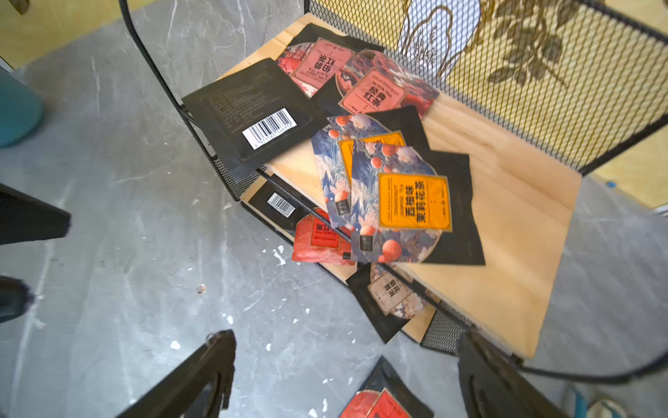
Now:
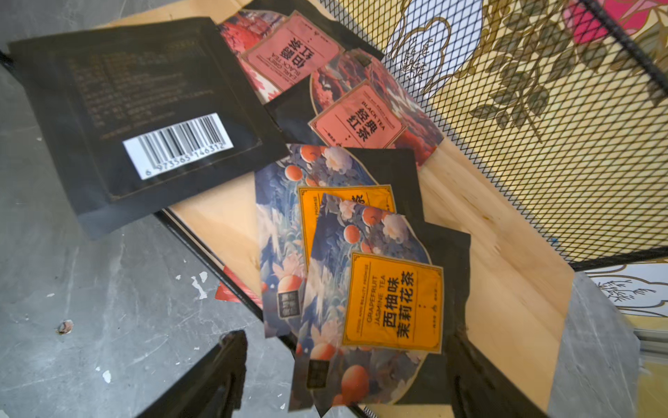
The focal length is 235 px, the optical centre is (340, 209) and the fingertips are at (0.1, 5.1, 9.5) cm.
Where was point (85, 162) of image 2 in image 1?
[227, 145]
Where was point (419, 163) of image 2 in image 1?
[421, 113]
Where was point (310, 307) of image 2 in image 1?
[355, 205]
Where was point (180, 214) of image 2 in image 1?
[274, 167]
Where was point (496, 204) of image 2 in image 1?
[495, 134]
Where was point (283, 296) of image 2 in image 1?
[338, 203]
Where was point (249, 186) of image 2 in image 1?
[309, 146]
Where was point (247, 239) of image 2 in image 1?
[312, 175]
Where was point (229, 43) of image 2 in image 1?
[283, 69]
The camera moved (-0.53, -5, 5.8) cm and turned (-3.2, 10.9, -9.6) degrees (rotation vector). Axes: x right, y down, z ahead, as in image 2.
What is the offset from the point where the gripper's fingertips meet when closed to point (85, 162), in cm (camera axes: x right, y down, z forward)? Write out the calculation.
Match in image 1: (227, 145)
Lens distortion: small
Corrected for the turn = (227, 145) rotated by (3.2, -10.9, 9.6) degrees = (179, 97)
Parallax in x = 179 - 85 = 94 px
Pixels from centre = 179 - 340 = -161 px
Depth = (focal length * move right - pixels from centre * move ahead) / parallax = (235 * (-0.53) - (-161) * 5.8) / 94 = (-124.55 - (-933.8)) / 94 = 809.25 / 94 = 8.6 cm
Right of the camera = (x - centre x) * depth / focal length = (85 - 340) * 8.6 / 235 = -9.3 cm
Down from the camera = (y - centre y) * depth / focal length = (162 - 209) * 8.6 / 235 = -1.7 cm
From the fingertips = (right, down, depth) - fingertips = (-9.3, -1.7, 8.6) - (0.1, 5.1, 9.5) = (-9.4, -6.8, -0.9) cm
Is that point where the fingertips would close? no
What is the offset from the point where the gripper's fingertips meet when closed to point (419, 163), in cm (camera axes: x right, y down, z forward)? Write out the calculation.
Match in image 1: (421, 113)
Lens distortion: small, but non-square pixels can throw off triangulation
Depth by eye ~ 14.4 cm
Right of the camera = (x - centre x) * depth / focal length = (419 - 340) * 14.4 / 235 = 4.8 cm
Down from the camera = (y - centre y) * depth / focal length = (163 - 209) * 14.4 / 235 = -2.8 cm
From the fingertips = (right, down, depth) - fingertips = (4.8, -2.8, 14.4) - (0.1, 5.1, 9.5) = (4.7, -7.9, 4.9) cm
Is that point where the fingertips would close? no
